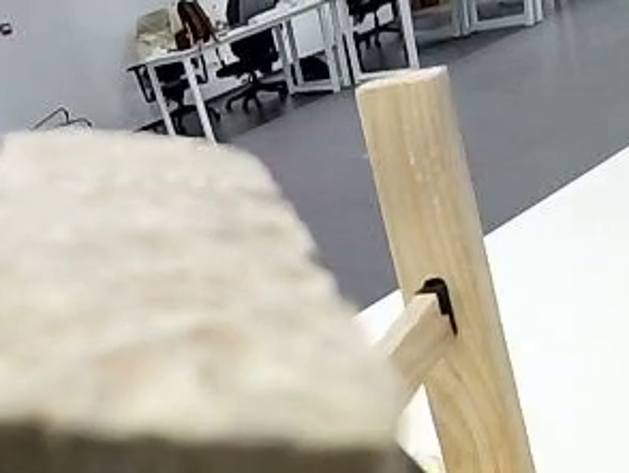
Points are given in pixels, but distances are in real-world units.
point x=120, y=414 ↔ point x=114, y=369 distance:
0.004 m
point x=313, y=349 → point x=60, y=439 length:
0.022 m
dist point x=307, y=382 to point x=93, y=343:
0.017 m
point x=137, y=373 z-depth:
0.046 m
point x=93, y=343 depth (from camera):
0.046 m
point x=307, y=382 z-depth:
0.050 m
